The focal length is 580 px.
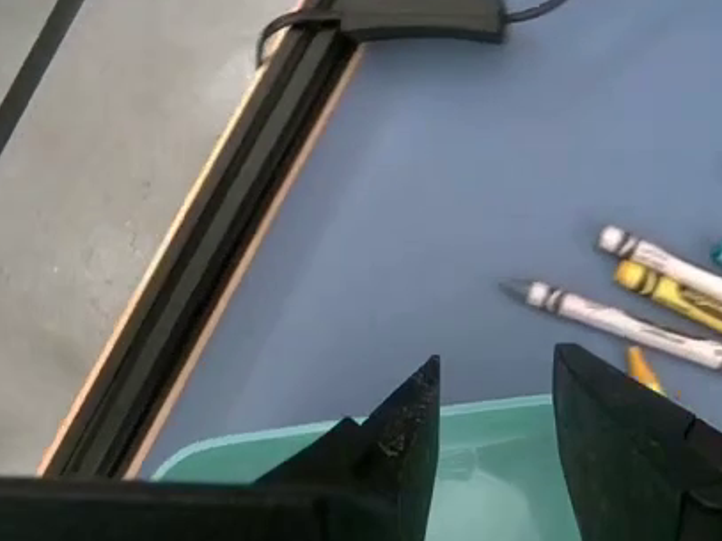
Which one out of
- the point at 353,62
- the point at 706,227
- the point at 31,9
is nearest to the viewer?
the point at 706,227

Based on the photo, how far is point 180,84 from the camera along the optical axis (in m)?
1.294

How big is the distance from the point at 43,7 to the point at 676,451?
1.727 m

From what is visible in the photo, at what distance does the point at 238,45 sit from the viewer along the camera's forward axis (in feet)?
4.146

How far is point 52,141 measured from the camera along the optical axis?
1.382m

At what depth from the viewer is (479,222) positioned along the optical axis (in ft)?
0.694

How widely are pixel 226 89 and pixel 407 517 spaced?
1287 millimetres

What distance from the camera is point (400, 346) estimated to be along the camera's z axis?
0.214 m

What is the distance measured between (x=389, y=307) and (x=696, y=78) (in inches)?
5.50

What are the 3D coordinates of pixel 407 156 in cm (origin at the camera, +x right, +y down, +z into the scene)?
(1.9, -4.4, 22.5)

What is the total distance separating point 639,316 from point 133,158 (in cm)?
127.7

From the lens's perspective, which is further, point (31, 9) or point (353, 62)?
point (31, 9)

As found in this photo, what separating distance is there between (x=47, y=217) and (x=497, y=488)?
1382 millimetres

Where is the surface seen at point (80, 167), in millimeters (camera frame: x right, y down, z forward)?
(-610, -226, 1342)

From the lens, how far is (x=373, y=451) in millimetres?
65

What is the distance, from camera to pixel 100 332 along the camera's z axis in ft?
4.085

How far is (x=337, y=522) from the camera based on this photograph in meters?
0.037

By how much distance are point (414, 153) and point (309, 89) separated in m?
0.048

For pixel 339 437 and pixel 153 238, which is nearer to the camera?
pixel 339 437

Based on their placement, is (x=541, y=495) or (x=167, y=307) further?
(x=167, y=307)

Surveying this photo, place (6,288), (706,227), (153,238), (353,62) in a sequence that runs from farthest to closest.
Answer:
(6,288)
(153,238)
(353,62)
(706,227)

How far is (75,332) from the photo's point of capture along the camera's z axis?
1268 mm

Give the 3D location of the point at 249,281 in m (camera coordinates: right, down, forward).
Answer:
(-0.044, 0.004, 0.239)
